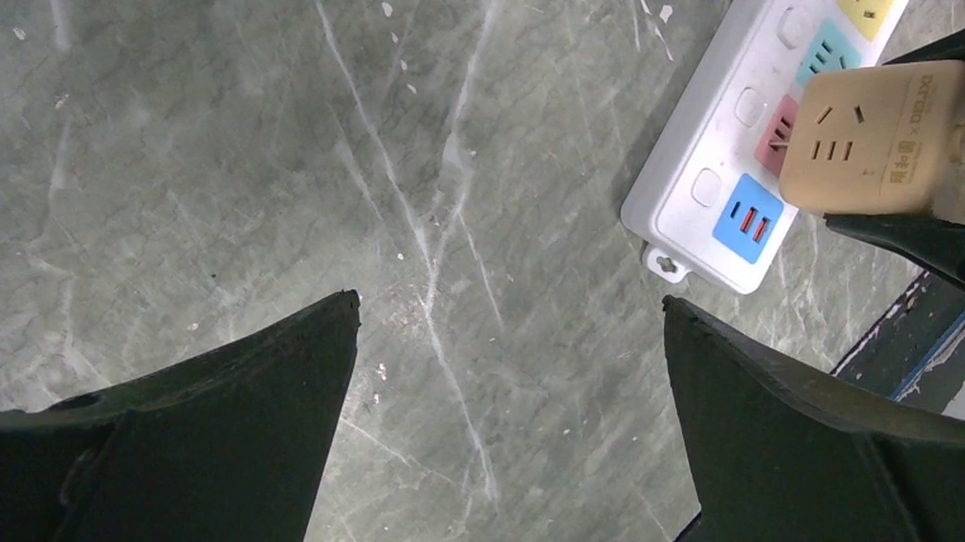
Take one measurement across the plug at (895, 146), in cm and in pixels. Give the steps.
Physical span ≈ 5.4 cm
Opposite edges: (890, 214), (903, 65)
Apparent span = √((903 − 890)² + (214 − 65)²) = 150 px
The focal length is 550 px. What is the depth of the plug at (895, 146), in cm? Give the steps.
Depth = focal length × physical span / apparent span = 550 × 5.4 / 150 = 19.8 cm
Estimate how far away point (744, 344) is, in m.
0.106
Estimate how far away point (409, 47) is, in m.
0.211
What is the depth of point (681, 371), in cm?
13.1
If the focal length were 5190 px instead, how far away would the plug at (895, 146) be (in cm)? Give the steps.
Depth = focal length × physical span / apparent span = 5190 × 5.4 / 150 = 186.8 cm
